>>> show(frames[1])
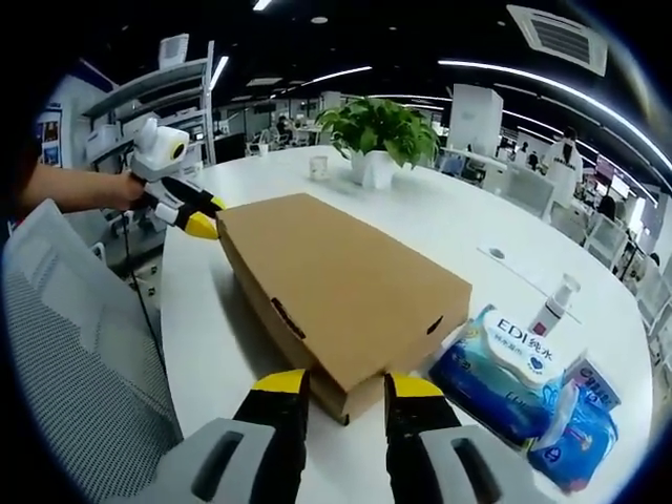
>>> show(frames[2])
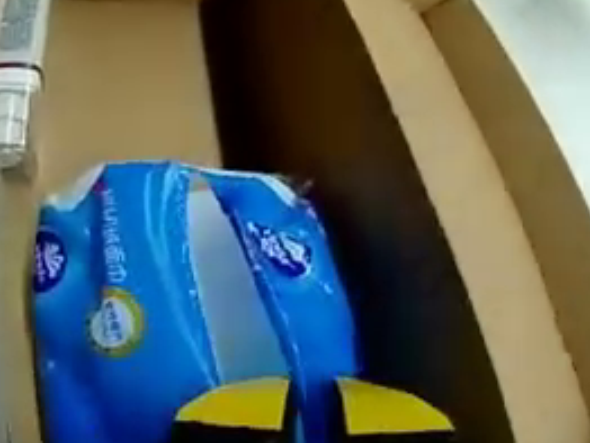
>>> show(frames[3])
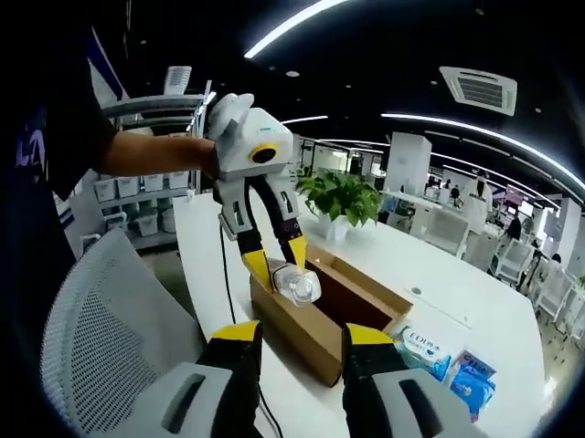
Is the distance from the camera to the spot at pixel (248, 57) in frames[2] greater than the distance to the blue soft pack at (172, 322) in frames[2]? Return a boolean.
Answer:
True
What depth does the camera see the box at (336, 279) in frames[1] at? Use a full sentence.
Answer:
The z-distance from the camera to the box at (336, 279) in frames[1] is 15.4 cm.
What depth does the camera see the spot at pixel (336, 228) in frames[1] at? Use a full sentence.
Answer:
The distance from the camera to the spot at pixel (336, 228) in frames[1] is 21.9 cm.
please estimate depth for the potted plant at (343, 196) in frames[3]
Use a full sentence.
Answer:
Measured from the camera, the potted plant at (343, 196) in frames[3] is 75.7 cm away.
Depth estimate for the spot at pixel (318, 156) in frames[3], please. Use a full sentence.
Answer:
The spot at pixel (318, 156) in frames[3] has a depth from the camera of 593.9 cm.
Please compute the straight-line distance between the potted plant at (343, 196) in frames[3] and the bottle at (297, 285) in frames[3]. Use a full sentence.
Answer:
A string stretched from the potted plant at (343, 196) in frames[3] to the bottle at (297, 285) in frames[3] would measure 65.5 cm.
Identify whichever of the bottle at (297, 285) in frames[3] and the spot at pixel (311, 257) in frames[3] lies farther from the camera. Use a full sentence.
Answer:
From the camera's viewpoint, the farther of the bottle at (297, 285) in frames[3] and the spot at pixel (311, 257) in frames[3] is the spot at pixel (311, 257) in frames[3].
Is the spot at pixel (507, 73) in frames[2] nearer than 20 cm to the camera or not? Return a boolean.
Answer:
False
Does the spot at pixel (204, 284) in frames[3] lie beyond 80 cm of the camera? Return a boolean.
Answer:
False
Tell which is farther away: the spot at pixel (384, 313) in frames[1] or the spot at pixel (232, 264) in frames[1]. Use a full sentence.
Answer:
In terms of distance to the camera, between the spot at pixel (384, 313) in frames[1] and the spot at pixel (232, 264) in frames[1] the larger belongs to the spot at pixel (232, 264) in frames[1].
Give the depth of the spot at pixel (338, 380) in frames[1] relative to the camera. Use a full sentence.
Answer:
The camera is separated from the spot at pixel (338, 380) in frames[1] by 9.6 cm.
